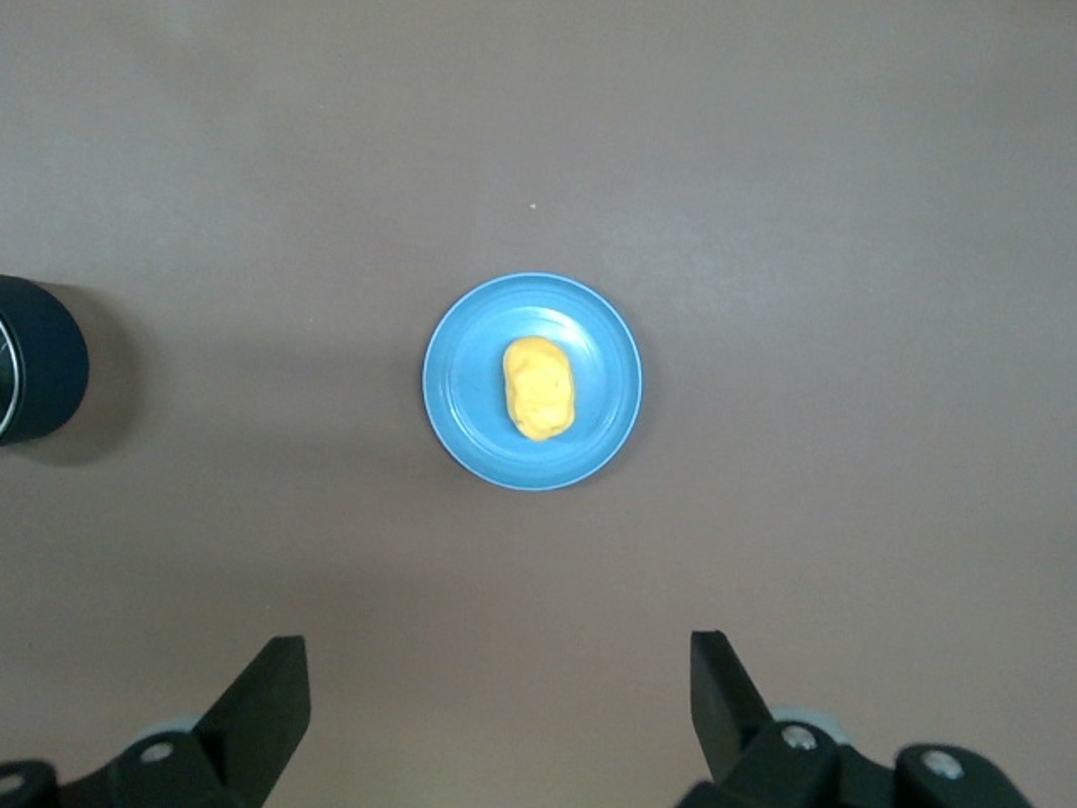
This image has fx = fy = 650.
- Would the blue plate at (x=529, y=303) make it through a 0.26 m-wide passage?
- yes
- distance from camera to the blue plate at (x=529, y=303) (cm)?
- around 59.3 cm
